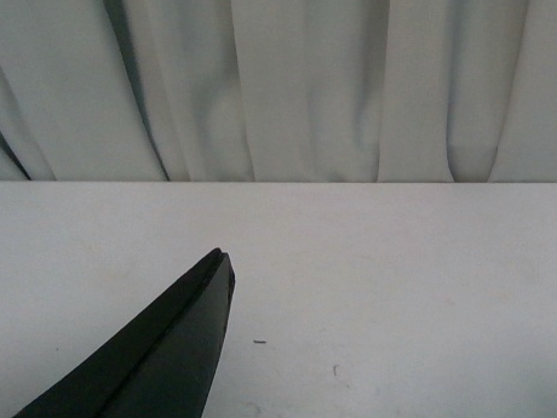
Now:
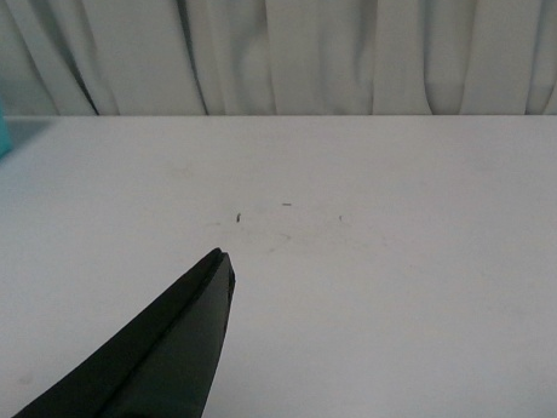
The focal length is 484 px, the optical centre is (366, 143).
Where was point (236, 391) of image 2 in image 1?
[236, 392]
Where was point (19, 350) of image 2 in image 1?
[20, 351]
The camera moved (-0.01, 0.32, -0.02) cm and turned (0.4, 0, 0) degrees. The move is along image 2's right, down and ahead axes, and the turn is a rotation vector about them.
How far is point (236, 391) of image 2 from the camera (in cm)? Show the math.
Same point in image 1: (236, 392)
Lens distortion: small
Without the rotation = (236, 392) rotated by (-0.4, 0, 0) degrees = (236, 396)
Parallax in y = 396 - 391 = 5 px, too small to triangulate
Depth ≈ 35.2 cm
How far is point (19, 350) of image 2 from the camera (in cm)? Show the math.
Same point in image 1: (20, 351)
Lens distortion: small
Without the rotation = (20, 351) rotated by (-0.4, 0, 0) degrees = (19, 355)
Parallax in y = 355 - 350 = 5 px, too small to triangulate
Depth ≈ 38.3 cm
